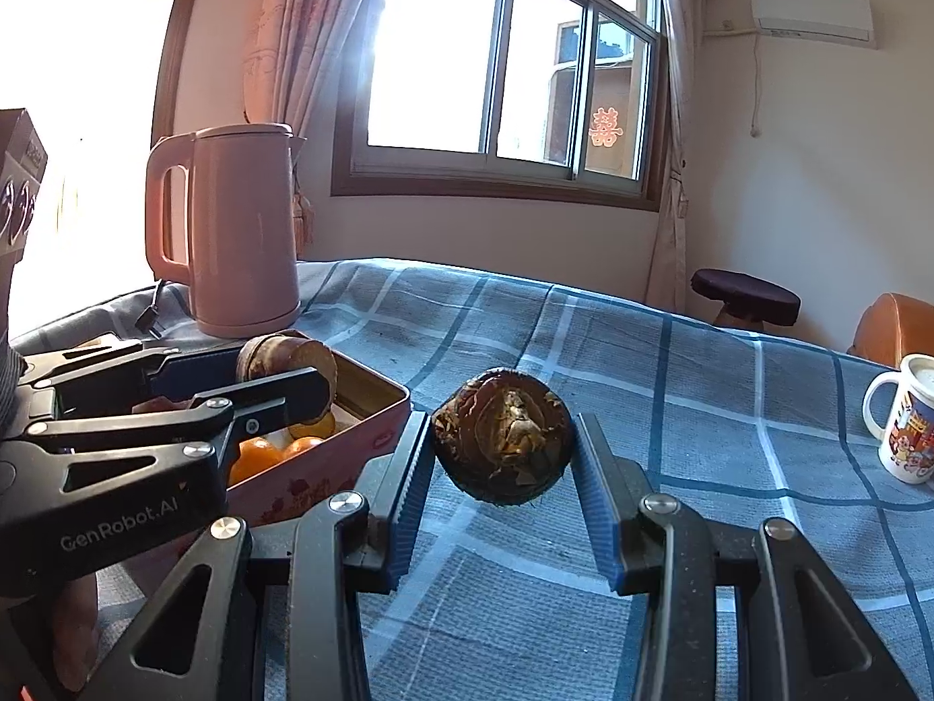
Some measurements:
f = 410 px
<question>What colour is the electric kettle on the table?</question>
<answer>The electric kettle is pink.</answer>
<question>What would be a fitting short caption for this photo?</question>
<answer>Robot gripper holding a round brown item above a checked cloth</answer>
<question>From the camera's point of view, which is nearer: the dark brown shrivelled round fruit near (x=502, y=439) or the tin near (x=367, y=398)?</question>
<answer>The dark brown shrivelled round fruit is the nearer one.</answer>
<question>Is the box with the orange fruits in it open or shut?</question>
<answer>Open</answer>
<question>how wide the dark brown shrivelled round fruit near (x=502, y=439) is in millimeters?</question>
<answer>38 millimeters, roughly.</answer>
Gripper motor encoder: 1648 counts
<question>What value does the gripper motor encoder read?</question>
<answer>1648 counts</answer>
